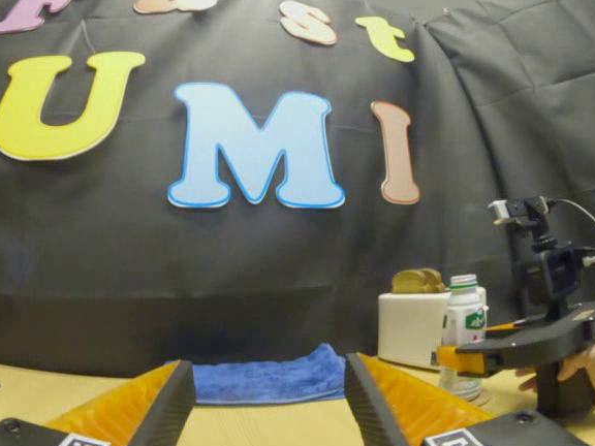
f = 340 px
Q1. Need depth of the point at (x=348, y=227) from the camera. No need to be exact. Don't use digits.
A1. Seven hundred forty-seven millimetres

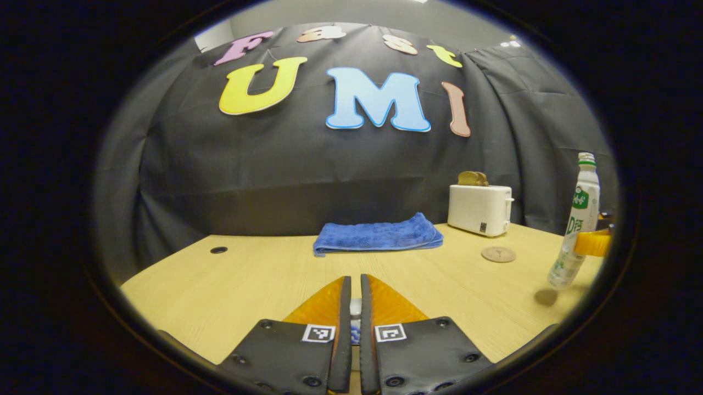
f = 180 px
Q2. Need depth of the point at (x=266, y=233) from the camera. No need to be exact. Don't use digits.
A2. Five hundred fifty-one millimetres

